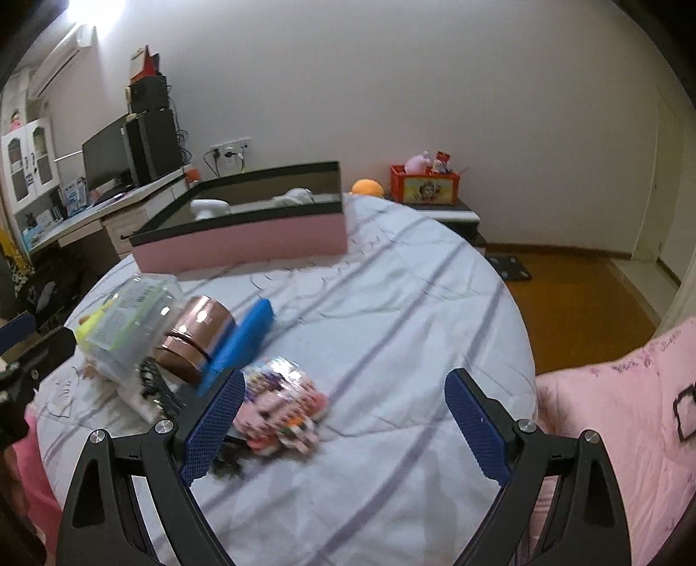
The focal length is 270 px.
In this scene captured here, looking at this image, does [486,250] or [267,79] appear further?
[486,250]

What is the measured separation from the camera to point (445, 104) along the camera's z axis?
1.058 metres

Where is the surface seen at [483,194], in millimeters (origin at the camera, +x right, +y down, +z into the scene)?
(850, -630, 1376)

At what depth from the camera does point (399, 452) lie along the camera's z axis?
0.392 feet

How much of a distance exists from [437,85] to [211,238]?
1.416 m

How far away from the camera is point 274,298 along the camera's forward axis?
0.230 metres

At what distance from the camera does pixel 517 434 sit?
6.1 cm

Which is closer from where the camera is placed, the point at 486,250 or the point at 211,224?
the point at 211,224

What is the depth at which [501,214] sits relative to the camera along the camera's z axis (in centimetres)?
145.0

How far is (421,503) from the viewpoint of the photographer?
9.6 centimetres

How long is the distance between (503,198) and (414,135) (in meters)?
0.700

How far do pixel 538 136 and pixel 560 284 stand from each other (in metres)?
0.962

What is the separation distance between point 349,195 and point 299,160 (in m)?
1.033

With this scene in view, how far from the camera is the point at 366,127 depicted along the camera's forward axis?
1168 millimetres

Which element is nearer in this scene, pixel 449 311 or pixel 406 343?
pixel 406 343

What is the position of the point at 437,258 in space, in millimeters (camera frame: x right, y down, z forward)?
(97, -40, 258)

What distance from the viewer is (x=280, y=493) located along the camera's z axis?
10.5 centimetres

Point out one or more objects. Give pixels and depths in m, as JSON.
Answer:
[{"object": "pink toy pack", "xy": [279, 401], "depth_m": 0.128}, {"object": "blue bar", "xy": [239, 344], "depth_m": 0.167}, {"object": "shiny copper cup", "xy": [196, 340], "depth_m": 0.152}]
